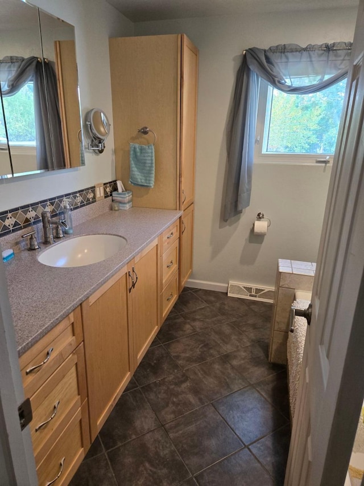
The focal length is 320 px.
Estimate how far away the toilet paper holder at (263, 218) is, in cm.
295.3
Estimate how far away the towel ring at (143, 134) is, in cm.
251.8
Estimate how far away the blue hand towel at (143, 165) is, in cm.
256.2
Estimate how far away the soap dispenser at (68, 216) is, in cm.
195.6
